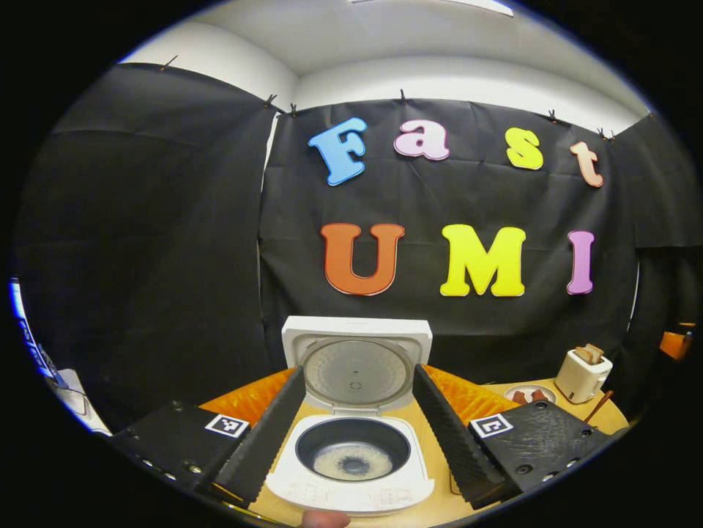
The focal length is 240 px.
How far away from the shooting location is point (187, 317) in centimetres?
61.6

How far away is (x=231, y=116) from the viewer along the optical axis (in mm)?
677

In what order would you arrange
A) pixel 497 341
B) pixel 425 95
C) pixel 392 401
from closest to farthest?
pixel 392 401, pixel 497 341, pixel 425 95

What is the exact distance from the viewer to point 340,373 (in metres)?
0.339

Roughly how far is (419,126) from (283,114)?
68.5cm

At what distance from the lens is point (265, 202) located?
915mm

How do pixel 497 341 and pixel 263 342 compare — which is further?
pixel 263 342

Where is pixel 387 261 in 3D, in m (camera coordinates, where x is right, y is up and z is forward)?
(0.128, 0.010, 0.836)

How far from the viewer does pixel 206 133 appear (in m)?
0.607

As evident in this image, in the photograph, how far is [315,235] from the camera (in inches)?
35.48

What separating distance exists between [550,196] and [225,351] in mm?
1439

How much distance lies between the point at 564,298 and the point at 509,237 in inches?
14.37

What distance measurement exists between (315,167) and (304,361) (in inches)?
33.77

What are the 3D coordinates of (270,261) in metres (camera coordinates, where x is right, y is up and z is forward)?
(-0.330, 0.012, 0.912)

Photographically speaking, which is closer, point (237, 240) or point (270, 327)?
point (237, 240)

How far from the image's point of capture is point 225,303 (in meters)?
0.764

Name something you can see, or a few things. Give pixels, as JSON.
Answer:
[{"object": "dark inner pot", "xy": [354, 449]}, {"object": "white rice cooker", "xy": [351, 480]}]

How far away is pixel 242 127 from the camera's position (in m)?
0.743
